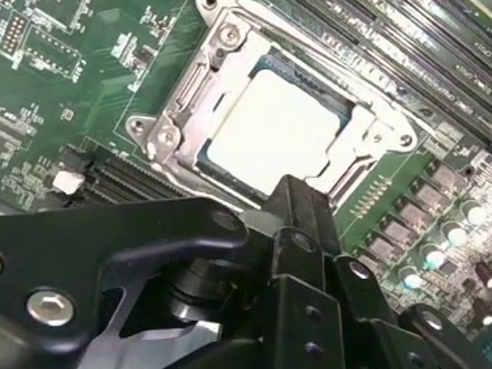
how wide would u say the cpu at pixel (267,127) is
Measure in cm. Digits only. 4.5
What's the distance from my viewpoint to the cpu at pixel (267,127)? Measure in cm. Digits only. 20.5
